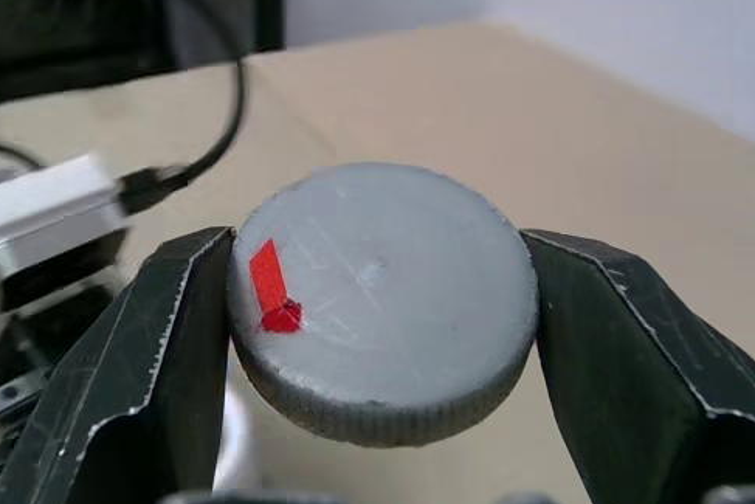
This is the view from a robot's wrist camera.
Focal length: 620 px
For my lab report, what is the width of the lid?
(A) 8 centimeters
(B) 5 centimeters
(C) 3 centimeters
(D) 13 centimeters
B
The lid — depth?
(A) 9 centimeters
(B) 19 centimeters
A
